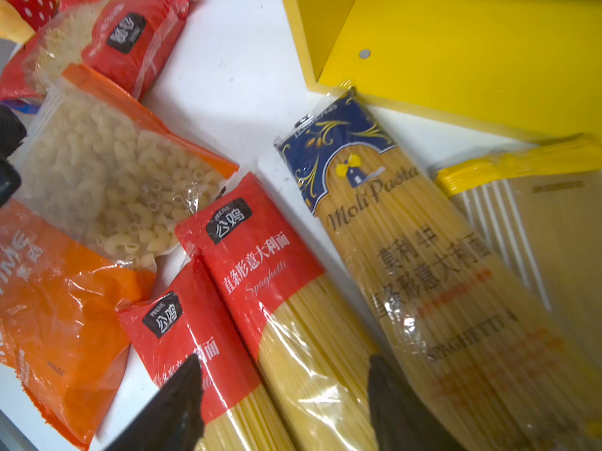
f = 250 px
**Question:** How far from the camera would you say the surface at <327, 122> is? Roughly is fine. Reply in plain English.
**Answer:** In camera coordinates, the surface at <327, 122> has a depth of 0.20 meters.

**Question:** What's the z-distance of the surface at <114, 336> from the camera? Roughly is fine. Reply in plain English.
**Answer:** Relative to the camera, the surface at <114, 336> sits at a depth of 0.20 meters.

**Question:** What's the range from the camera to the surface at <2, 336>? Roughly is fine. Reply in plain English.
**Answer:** Looking through the camera, the surface at <2, 336> is about 0.20 meters away.

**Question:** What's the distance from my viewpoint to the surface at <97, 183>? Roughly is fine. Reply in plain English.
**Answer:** The surface at <97, 183> lies at roughly 0.20 meters from the camera.

